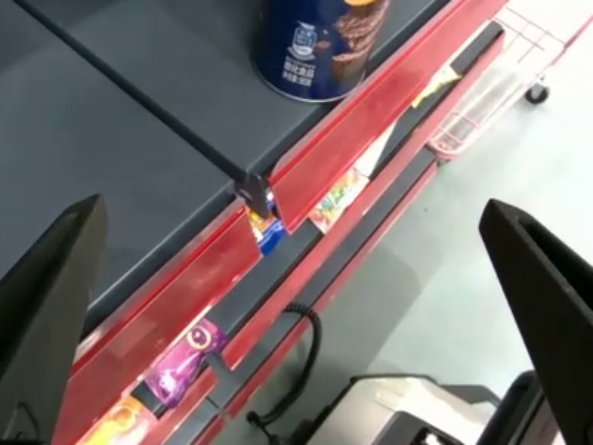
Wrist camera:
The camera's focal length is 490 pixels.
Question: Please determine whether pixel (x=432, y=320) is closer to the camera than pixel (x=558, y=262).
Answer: No.

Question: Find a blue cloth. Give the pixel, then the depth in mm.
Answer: This image doesn't seem to have a blue cloth in it.

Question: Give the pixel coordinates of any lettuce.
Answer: This photo doesn't show any lettuce.

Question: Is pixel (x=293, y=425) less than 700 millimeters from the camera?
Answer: No.

